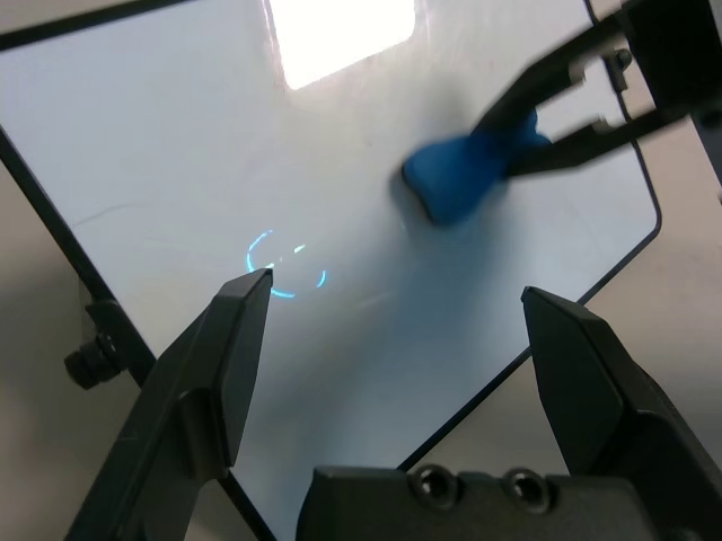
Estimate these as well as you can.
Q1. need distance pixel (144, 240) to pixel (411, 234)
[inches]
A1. 4.3

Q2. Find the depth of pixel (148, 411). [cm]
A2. 7.1

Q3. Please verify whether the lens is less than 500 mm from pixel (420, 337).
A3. Yes.

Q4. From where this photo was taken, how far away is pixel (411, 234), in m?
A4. 0.200

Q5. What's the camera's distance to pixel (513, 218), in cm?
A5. 23.6

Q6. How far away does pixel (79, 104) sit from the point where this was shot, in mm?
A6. 130

